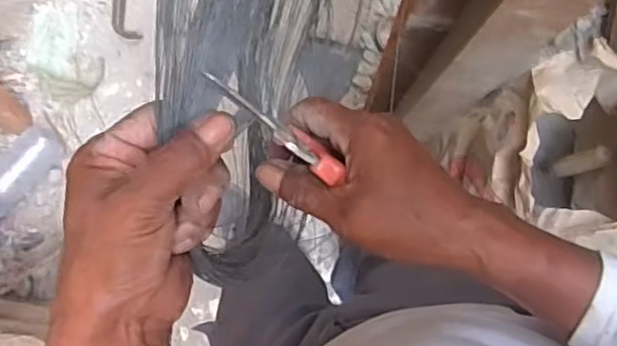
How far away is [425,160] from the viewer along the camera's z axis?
37.0 centimetres

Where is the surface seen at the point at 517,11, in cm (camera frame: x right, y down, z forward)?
(15.7, -12.0, 44.4)

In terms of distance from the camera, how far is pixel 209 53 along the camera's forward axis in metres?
0.344

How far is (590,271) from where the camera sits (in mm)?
365

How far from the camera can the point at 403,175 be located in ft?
1.180

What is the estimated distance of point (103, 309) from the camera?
33.5 centimetres

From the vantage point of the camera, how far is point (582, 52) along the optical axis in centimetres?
93.0

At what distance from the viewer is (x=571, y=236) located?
906 mm

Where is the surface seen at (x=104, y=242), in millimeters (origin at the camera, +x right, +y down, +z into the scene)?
(-96, 32, 327)

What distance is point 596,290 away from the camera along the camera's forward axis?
1.196 feet

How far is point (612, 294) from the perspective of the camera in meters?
0.362

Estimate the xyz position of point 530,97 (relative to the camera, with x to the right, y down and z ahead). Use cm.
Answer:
(34.8, -11.8, 93.9)
